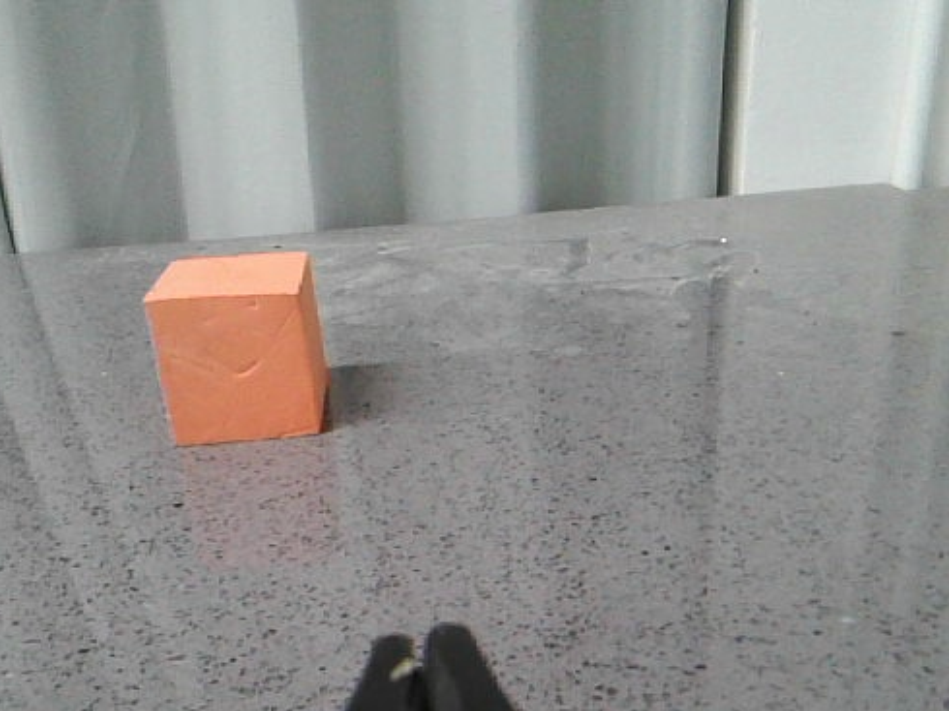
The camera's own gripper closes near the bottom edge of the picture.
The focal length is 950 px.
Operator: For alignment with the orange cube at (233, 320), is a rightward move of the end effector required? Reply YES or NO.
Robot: NO
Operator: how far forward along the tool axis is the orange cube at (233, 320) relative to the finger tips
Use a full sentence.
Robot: The forward offset of the orange cube at (233, 320) from the gripper's fingertips along the gripper's pointing direction is 26.3 centimeters.
